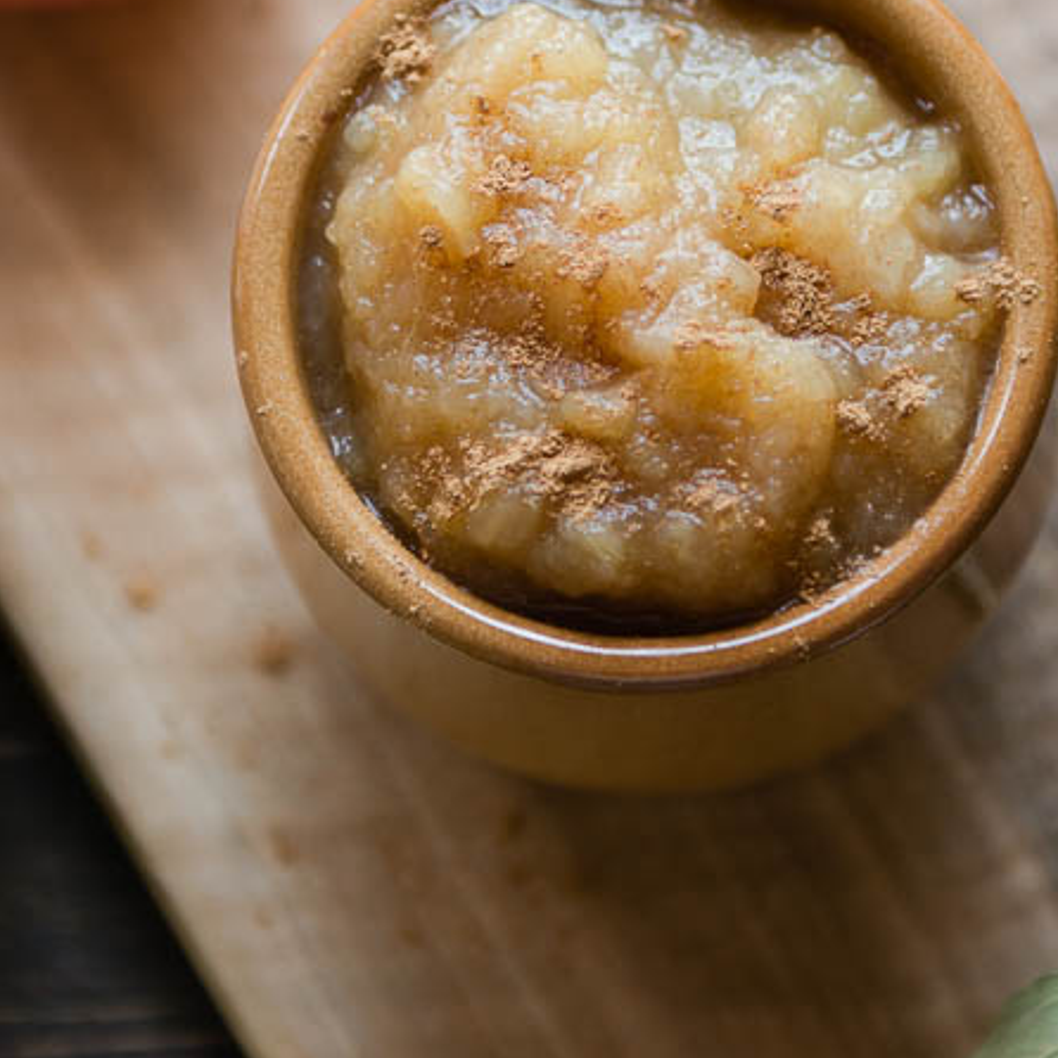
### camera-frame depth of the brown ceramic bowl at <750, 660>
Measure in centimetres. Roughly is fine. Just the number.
40

